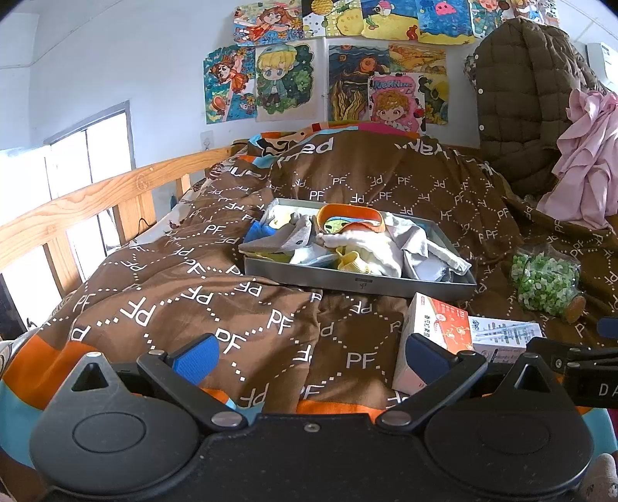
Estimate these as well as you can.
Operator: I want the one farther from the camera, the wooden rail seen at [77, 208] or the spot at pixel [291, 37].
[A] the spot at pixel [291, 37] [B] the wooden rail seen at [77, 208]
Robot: A
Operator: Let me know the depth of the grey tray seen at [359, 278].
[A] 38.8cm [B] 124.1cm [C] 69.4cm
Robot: A
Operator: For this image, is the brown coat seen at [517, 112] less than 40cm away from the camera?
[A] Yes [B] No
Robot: B
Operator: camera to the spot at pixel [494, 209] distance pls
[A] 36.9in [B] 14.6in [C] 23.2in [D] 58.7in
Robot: C
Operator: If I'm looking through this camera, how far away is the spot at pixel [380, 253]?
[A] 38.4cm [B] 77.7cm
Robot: A
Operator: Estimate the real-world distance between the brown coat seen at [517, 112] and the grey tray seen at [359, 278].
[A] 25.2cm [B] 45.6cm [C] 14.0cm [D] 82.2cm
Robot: D
